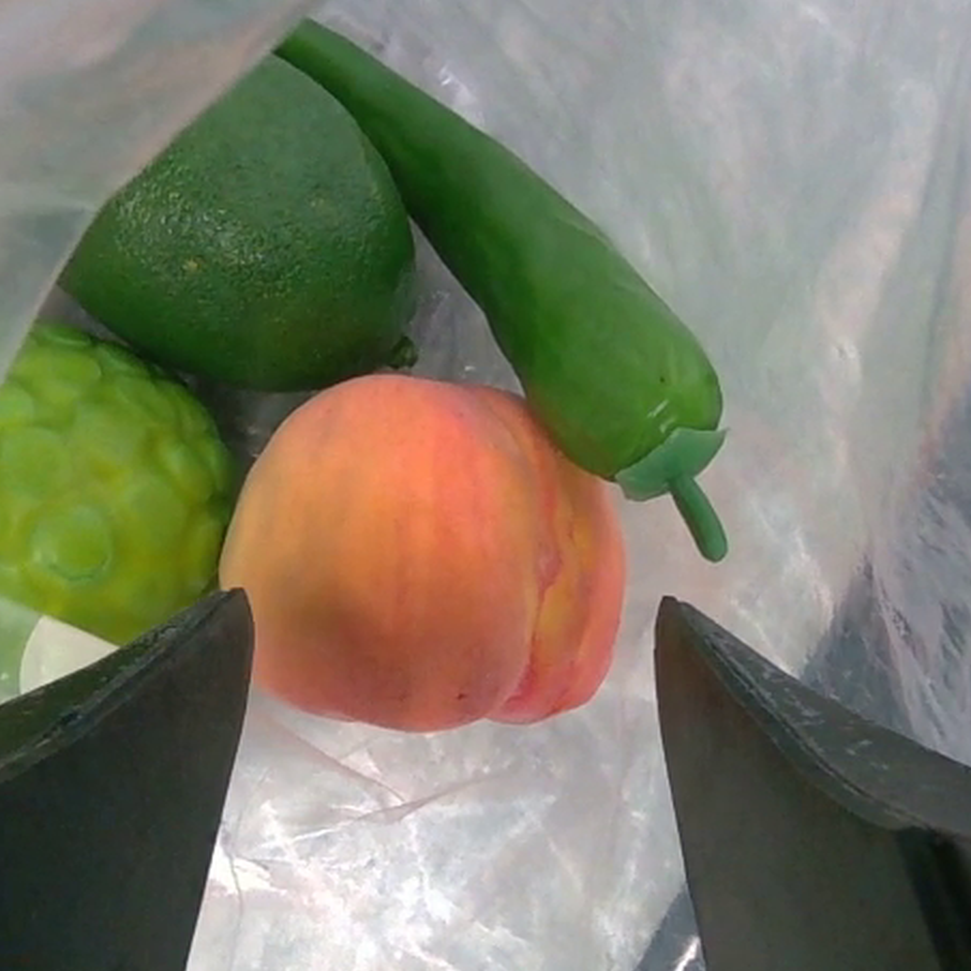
Prompt: Someone sharing the camera's viewpoint is told to glance toward the dark-green fruit near (251, 234). With 12 o'clock straight ahead, should they glance nearer 3 o'clock or 9 o'clock?
Response: 9 o'clock.

Prompt: Suppose the robot is aiming for the dark-green fruit near (251, 234) but is positioned above the peach by mistake. To fix this, should it move left or right?
Response: Left.

Prompt: Which way would a fan aimed from the bumpy green fruit near (76, 483) at the peach push the air, right or left as seen by the camera?
Response: Right.

Prompt: If the gripper is at the image centre, which way, right or left, must it move in the image to reach the bumpy green fruit near (76, 483)?
Response: Left.

